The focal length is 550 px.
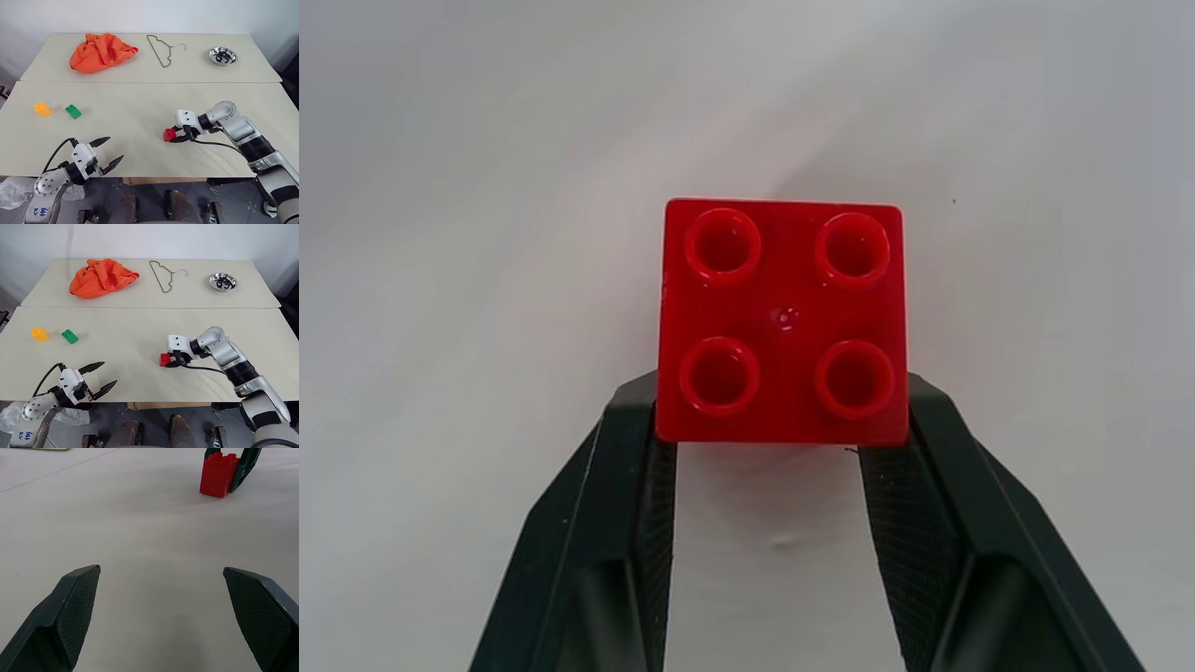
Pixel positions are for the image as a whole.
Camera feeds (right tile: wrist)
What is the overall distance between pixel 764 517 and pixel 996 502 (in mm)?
38

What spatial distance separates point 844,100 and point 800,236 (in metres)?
0.070

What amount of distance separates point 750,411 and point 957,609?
3.3 cm

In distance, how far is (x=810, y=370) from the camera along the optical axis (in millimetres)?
72

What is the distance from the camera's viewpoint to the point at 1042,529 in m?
0.061

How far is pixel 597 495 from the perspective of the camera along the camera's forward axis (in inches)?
2.49

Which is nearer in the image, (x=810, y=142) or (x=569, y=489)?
(x=569, y=489)

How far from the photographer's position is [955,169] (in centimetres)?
12.2

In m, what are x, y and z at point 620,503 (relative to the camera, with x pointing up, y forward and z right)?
(-0.019, 0.062, -0.014)

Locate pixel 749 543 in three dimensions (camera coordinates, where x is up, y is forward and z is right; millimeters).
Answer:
(-33, 86, 2)

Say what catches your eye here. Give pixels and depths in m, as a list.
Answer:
- red cube (782,320): 0.073 m

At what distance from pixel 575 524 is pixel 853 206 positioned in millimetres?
53

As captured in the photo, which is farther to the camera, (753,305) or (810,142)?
(810,142)

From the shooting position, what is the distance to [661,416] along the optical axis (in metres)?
0.072

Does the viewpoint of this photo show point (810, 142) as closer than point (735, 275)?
No

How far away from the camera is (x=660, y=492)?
0.074 meters

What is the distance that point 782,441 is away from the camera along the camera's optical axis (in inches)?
2.75

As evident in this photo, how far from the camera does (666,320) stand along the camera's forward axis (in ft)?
0.240
